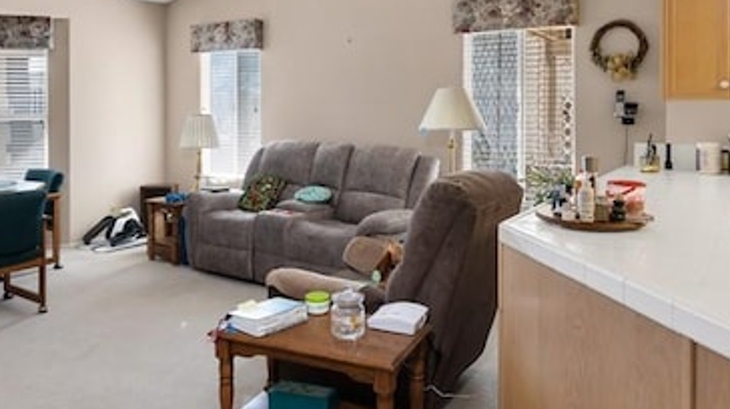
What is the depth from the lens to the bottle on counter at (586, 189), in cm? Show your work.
Edge pixels: (586, 155), (586, 222)
Physical size across the view ~ 21.0 cm
Size in pixels = 222 - 155 = 67 px
Focal length ~ 580 px
Depth = focal length * physical size / size in pixels = 580 * 21.0 / 67 = 181.8 cm
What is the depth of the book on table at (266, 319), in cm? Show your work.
Edge pixels: (226, 322), (307, 311)
Physical size across the view ~ 30.6 cm
Size in pixels = sqrt((307 - 226)**2 + (322 - 311)**2) = 82 px
Depth = focal length * physical size / size in pixels = 580 * 30.6 / 82 = 216.4 cm
